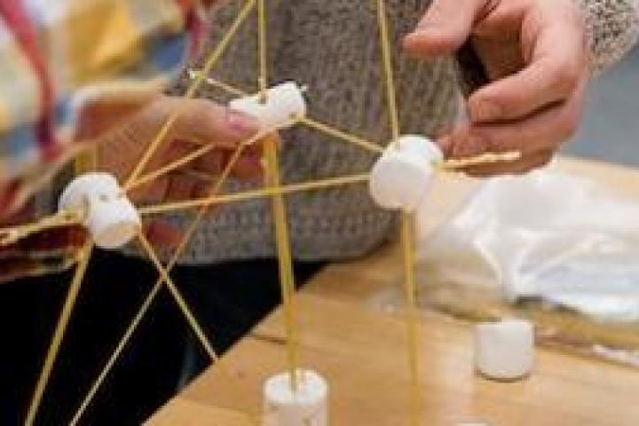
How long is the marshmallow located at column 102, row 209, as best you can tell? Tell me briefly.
The estimate for the length of the marshmallow located at column 102, row 209 is 3.1cm.
